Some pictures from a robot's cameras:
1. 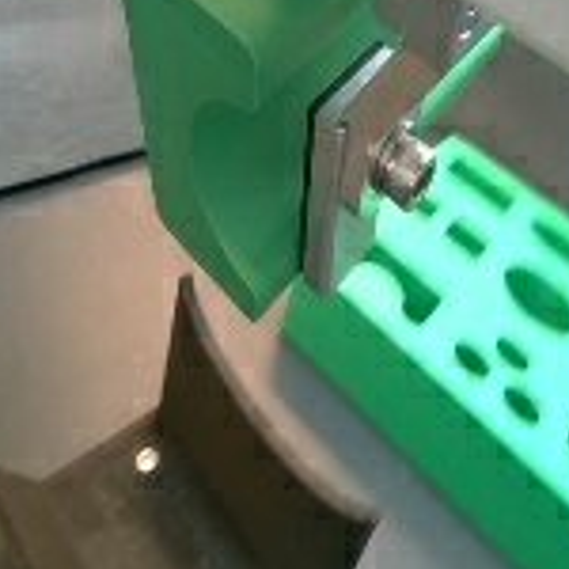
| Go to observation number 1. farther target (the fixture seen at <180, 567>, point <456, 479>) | Point <456, 479>. |
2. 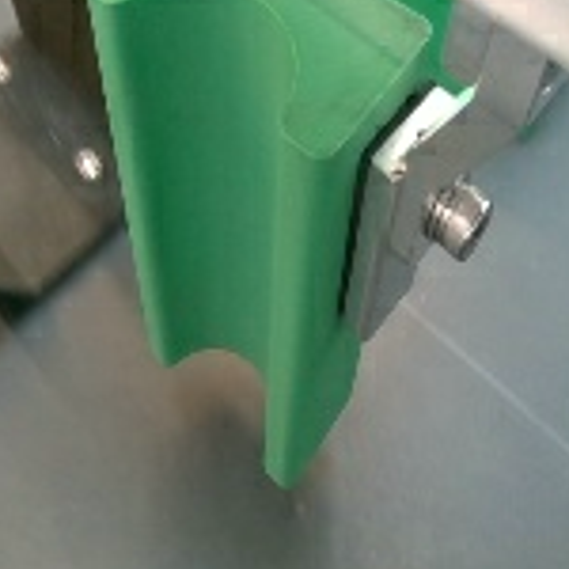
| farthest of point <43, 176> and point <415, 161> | Point <43, 176>. |
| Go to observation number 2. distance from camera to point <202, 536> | 19.0cm. |
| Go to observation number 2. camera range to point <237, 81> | 13.0cm. |
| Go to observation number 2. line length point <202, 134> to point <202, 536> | 10.2cm. |
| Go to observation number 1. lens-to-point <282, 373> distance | 36.6cm. |
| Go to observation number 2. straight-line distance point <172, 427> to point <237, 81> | 11.0cm. |
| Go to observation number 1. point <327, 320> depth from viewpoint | 36.0cm. |
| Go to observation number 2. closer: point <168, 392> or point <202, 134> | Point <202, 134>. |
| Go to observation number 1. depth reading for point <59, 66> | 41.6cm. |
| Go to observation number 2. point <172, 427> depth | 20.8cm. |
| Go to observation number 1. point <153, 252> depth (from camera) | 39.8cm. |
